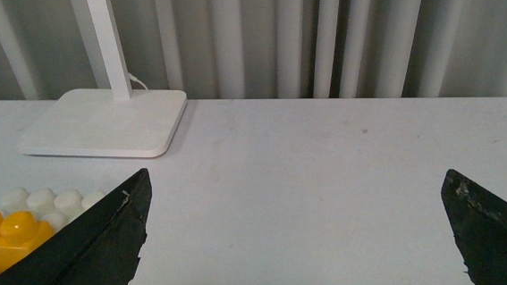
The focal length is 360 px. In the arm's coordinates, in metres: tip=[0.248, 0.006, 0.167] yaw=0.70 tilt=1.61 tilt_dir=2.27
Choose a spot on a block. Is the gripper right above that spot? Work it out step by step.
Block: pixel (5, 236)
Going straight down, the gripper lands: below the image
Offset right in the image ≈ -0.230 m
Offset up in the image ≈ 0.132 m
Image right, in the arm's axes = (cos(yaw), sin(yaw)) = (cos(0.70), sin(0.70)) = (0.765, 0.644)
Image up, in the arm's axes = (-sin(yaw), cos(yaw)) = (-0.644, 0.765)
Move = offset right · image right + offset up · image up = -0.230 · (0.765, 0.644) + 0.132 · (-0.644, 0.765) = (-0.261, -0.047) m
Goal = tip + move = (0.248, 0.006) + (-0.261, -0.047) = (-0.013, -0.041) m
Distance to move = √((-0.261)² + (-0.047)²) = 0.265 m
Lined up (within 0.02 m)? 0.265 ≥ 0.02, so no
